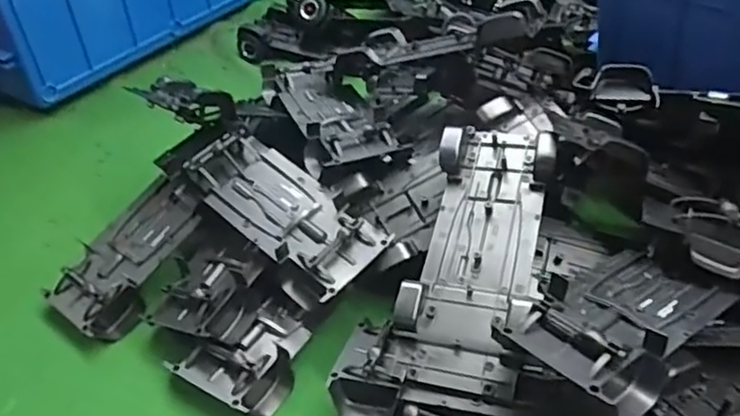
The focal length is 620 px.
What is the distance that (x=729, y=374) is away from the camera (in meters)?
0.35

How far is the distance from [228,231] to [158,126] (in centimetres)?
29.7

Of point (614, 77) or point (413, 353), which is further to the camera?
point (614, 77)

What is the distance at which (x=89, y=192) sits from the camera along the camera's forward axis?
60.4 centimetres

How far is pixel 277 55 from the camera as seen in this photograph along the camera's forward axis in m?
0.76

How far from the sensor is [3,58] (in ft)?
2.14

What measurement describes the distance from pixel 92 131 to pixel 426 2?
1.299ft

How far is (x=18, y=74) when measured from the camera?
66.7 centimetres

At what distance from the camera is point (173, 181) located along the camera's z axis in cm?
48.7

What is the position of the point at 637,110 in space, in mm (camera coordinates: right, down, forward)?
(196, -71, 451)

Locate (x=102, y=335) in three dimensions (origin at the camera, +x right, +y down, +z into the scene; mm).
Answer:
(-189, 90, 437)

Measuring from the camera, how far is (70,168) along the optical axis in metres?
0.61

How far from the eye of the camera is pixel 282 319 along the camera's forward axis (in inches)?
16.93

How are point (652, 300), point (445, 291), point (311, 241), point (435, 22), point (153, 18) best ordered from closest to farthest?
point (652, 300)
point (445, 291)
point (311, 241)
point (435, 22)
point (153, 18)

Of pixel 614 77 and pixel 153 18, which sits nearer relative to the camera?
pixel 614 77

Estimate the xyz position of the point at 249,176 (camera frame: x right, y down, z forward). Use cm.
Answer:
(-9.2, -2.4, 47.2)

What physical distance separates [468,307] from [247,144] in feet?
0.74

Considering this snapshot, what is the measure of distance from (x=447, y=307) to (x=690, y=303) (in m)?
0.14

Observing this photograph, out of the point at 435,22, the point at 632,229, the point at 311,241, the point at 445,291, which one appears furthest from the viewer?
the point at 435,22

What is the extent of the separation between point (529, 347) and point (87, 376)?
0.989 ft

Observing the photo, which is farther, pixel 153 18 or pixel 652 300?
pixel 153 18

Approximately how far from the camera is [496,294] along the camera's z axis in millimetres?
380

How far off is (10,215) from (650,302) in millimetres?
519
